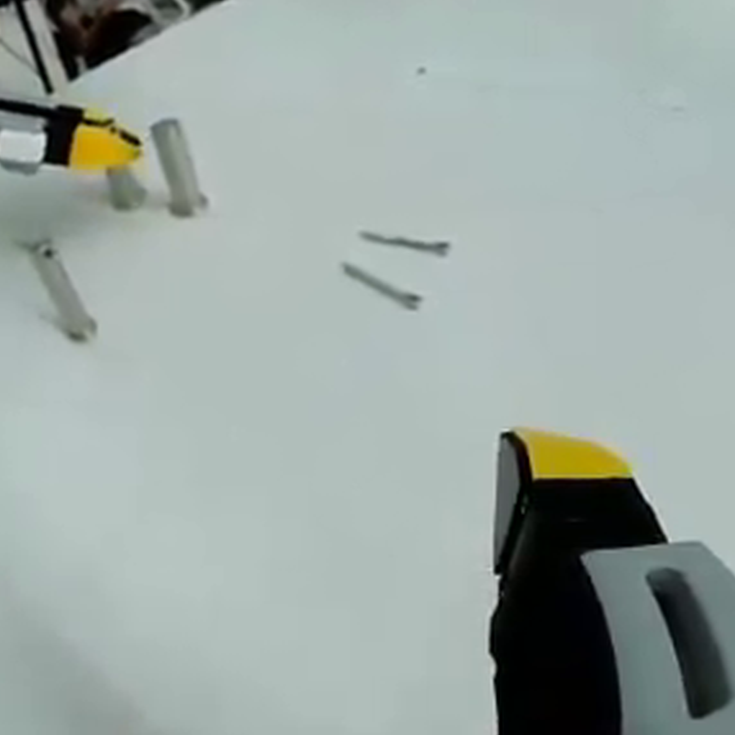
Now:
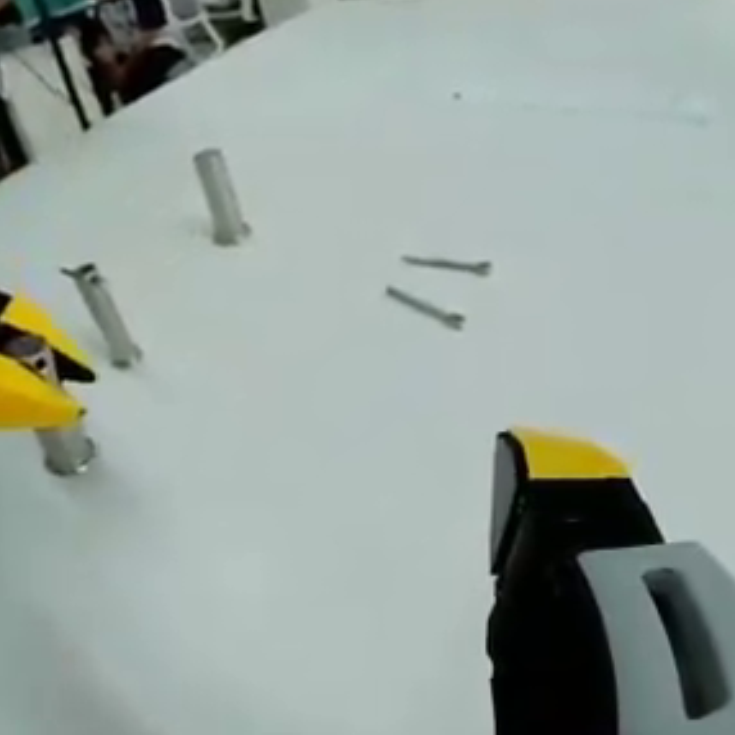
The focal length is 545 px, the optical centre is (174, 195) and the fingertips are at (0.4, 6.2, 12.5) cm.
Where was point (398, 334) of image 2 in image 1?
[355, 314]
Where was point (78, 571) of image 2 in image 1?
[42, 547]
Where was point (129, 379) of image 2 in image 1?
[85, 351]
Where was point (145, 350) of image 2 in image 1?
[99, 324]
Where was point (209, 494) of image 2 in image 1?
[166, 472]
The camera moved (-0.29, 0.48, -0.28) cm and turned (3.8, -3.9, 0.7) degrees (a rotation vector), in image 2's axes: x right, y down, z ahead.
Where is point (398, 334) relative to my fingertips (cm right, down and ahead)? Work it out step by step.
Match in image 1: (355, 314)
Lens distortion: too large to triangulate
Depth by eye ~ 24.3 cm
Right of the camera ~ 10.9 cm
Down from the camera ~ 6.8 cm
Offset = (right, down, depth) - fingertips = (10.9, 6.8, 24.3) - (0.4, 6.2, 12.5) = (10.5, 0.6, 11.8) cm
If I closed now, would that point be between the fingertips? no
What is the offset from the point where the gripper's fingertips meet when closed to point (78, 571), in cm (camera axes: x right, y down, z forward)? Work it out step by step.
Match in image 1: (42, 547)
Lens distortion: too large to triangulate
Depth by eye ~ 17.8 cm
Right of the camera ~ -3.8 cm
Down from the camera ~ 15.1 cm
Offset = (right, down, depth) - fingertips = (-3.8, 15.1, 17.8) - (0.4, 6.2, 12.5) = (-4.2, 8.9, 5.3) cm
If I closed now, would that point be between the fingertips? no
